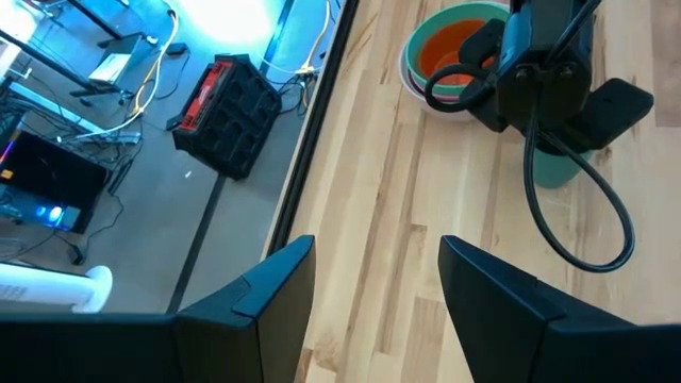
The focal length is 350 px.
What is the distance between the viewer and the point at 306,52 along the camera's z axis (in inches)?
77.55

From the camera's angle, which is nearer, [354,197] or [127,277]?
[354,197]

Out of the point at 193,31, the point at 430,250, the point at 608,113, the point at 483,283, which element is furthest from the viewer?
the point at 193,31

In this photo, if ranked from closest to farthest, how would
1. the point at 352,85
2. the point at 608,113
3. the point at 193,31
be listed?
the point at 608,113 → the point at 352,85 → the point at 193,31

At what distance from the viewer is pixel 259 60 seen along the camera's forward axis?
6.945 ft

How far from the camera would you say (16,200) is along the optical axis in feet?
6.297

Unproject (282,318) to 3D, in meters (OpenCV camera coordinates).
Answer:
(-0.012, 0.025, 0.070)

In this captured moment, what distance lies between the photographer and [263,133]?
70.86 inches

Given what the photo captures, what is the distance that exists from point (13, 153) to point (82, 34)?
6.015ft

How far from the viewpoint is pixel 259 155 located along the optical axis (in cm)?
181.6

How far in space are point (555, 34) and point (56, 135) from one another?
10.447 ft

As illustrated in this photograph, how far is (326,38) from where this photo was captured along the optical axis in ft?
6.353

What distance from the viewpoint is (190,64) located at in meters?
2.406

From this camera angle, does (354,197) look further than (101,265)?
No

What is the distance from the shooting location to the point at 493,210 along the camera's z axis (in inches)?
18.55

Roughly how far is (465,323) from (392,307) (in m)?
0.411

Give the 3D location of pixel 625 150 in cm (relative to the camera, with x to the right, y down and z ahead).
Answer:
(35.8, -5.7, 43.4)

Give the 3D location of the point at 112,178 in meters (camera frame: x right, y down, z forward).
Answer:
(-1.534, -0.116, 2.264)

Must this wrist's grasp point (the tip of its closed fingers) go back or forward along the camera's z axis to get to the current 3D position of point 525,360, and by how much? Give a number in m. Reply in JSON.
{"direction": "back", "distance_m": 0.047}

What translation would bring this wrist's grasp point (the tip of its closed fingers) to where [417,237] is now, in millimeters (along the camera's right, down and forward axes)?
(97, 42, 389)

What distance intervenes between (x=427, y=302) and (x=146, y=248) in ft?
6.187

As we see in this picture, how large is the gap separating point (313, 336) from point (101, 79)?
2.888 metres

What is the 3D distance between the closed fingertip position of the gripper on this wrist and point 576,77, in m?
0.208

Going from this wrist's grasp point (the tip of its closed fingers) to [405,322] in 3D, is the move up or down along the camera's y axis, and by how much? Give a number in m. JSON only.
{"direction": "down", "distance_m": 0.152}

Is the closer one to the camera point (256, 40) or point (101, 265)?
point (101, 265)

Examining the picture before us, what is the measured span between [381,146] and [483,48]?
24.4 cm

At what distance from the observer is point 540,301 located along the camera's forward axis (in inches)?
2.51
